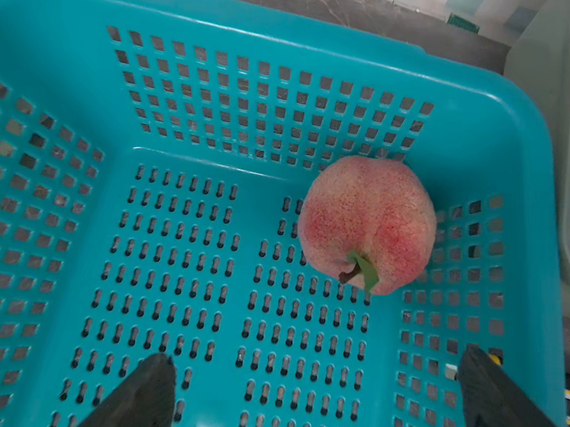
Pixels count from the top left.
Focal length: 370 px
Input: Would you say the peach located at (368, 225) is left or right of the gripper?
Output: right
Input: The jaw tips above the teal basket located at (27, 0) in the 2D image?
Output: no
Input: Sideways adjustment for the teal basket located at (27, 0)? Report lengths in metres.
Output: 0.131 to the left
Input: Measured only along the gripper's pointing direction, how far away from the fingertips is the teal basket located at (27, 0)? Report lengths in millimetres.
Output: 116
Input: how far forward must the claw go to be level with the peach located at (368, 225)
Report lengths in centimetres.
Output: 9.1
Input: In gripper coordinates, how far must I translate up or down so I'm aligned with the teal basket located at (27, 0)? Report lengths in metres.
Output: 0.080 up
